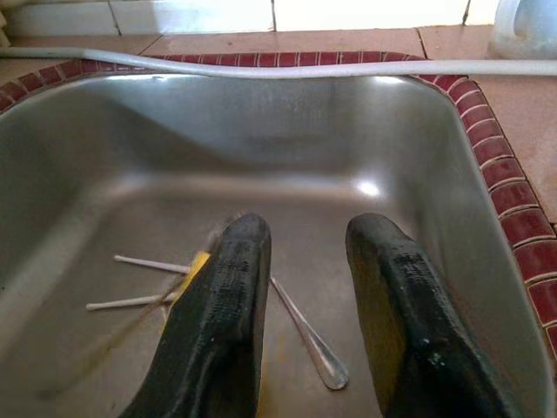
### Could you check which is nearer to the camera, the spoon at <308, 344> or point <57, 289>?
the spoon at <308, 344>

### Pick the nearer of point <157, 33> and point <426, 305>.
point <426, 305>

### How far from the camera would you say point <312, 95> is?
0.313 m

